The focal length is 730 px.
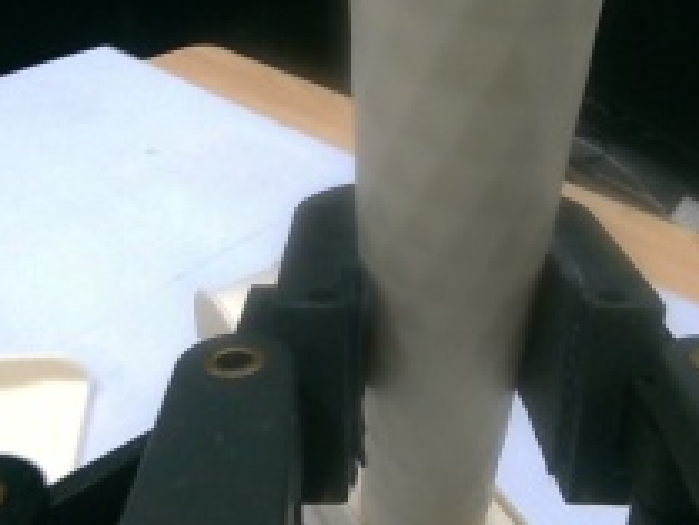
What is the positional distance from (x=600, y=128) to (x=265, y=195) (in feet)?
5.729

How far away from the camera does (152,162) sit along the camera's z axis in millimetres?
436

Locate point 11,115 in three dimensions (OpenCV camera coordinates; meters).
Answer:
(-0.219, -0.096, 0.475)

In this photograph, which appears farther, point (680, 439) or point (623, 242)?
point (623, 242)

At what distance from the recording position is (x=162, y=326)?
0.320 meters

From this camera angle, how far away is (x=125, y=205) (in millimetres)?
397

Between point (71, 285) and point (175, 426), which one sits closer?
point (175, 426)

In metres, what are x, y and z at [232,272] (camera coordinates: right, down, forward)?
(-0.056, 0.004, 0.352)

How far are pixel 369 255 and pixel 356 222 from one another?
0.039ft

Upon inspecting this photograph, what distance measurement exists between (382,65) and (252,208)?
0.335 meters

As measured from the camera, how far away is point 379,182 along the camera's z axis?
7.7 cm

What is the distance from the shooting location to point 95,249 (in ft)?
1.195

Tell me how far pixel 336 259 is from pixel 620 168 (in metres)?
1.947

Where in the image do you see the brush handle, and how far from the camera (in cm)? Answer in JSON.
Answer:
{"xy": [473, 128], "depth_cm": 6.8}

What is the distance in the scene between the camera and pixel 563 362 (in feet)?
0.262

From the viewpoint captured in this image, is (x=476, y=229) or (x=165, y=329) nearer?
(x=476, y=229)

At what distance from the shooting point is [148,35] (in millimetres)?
1437

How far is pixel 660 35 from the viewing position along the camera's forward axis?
169.4cm
